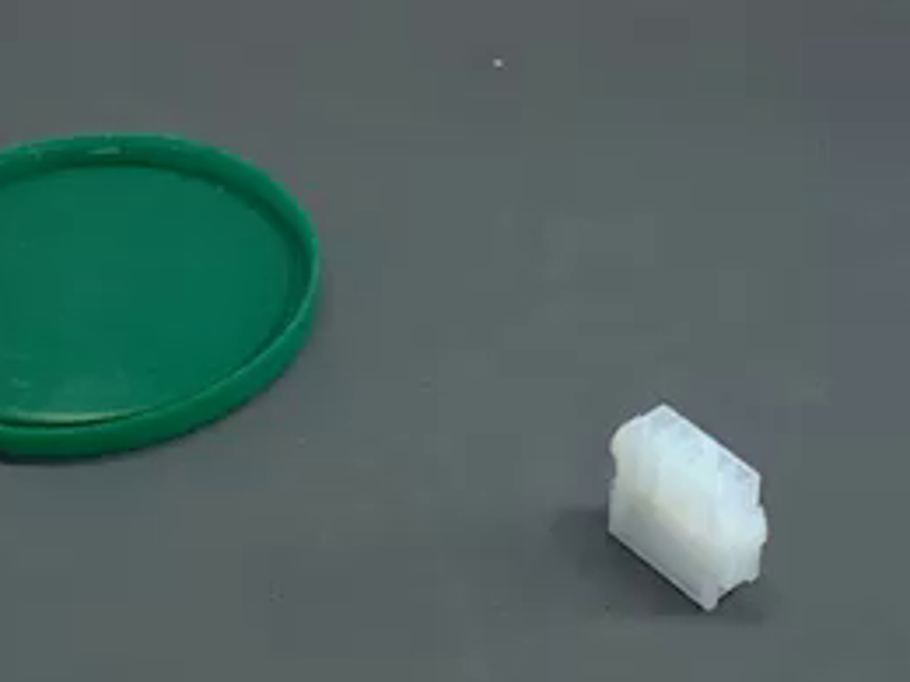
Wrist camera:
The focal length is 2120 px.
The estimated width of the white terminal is 0.033 m.
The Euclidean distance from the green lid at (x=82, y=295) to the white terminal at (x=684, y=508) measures 0.128 m.
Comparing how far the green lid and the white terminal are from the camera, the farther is the green lid.
